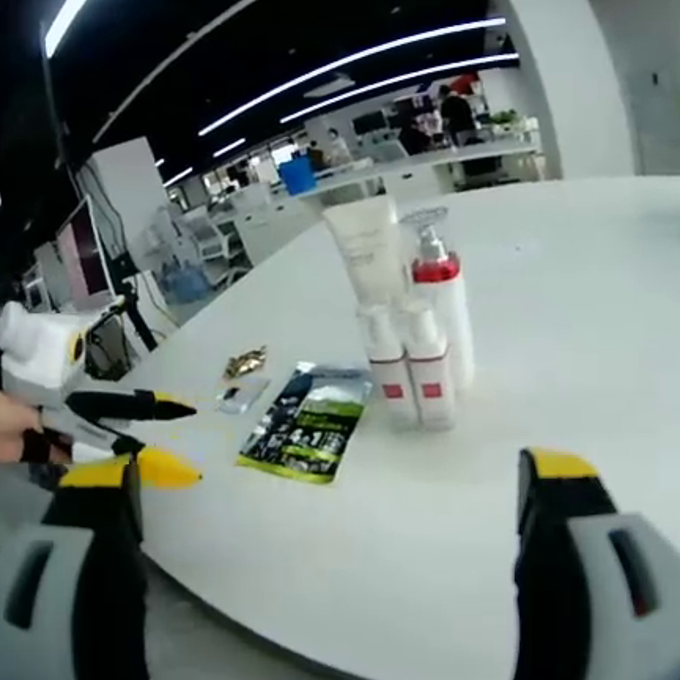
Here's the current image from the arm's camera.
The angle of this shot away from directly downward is 60°.
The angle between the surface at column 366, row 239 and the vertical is 5°.
